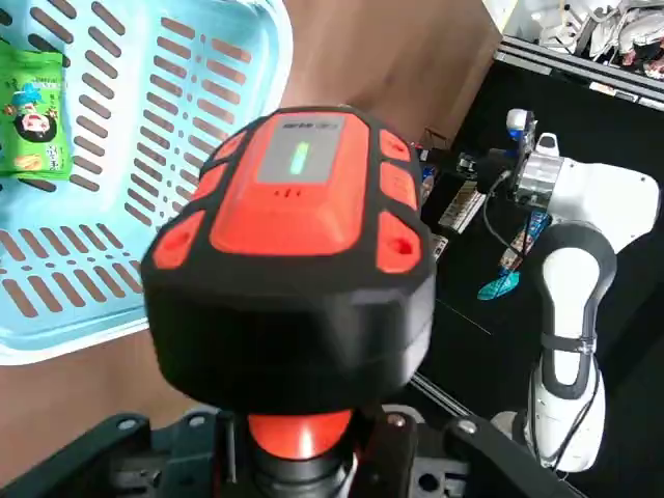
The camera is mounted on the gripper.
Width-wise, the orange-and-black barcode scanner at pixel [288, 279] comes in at 57 mm.
